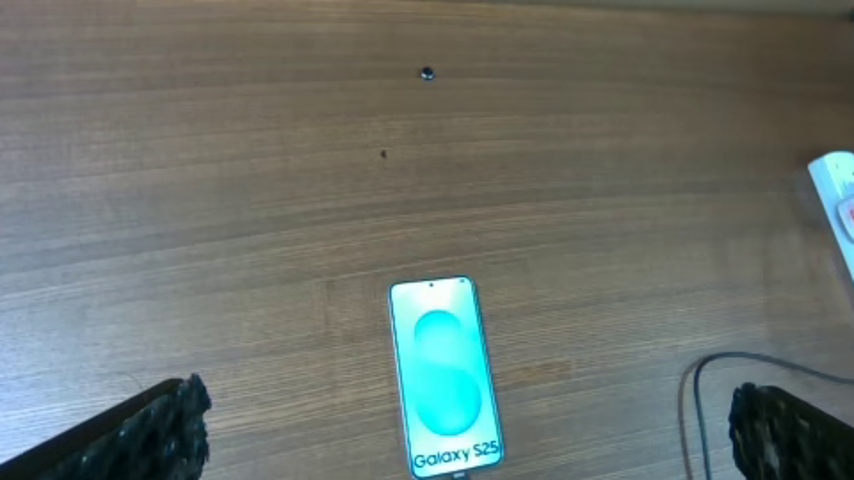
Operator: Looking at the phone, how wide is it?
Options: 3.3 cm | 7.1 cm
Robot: 7.1 cm
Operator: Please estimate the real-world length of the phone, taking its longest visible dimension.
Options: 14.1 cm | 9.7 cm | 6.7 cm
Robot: 14.1 cm
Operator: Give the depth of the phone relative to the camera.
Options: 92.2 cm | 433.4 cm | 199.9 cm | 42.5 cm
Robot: 42.5 cm
